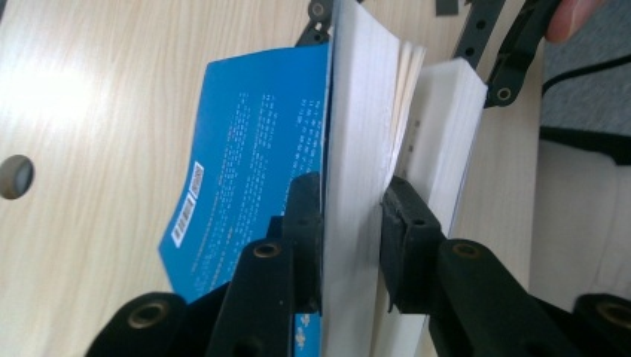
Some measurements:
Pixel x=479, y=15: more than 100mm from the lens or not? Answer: yes
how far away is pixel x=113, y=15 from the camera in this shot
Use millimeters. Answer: ~370mm
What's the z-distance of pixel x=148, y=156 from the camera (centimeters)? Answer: ~33.2cm
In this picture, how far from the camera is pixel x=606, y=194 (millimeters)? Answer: ~318mm
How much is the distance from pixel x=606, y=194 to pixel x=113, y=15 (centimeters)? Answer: ~56.3cm
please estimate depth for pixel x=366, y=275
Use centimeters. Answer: ~10.0cm
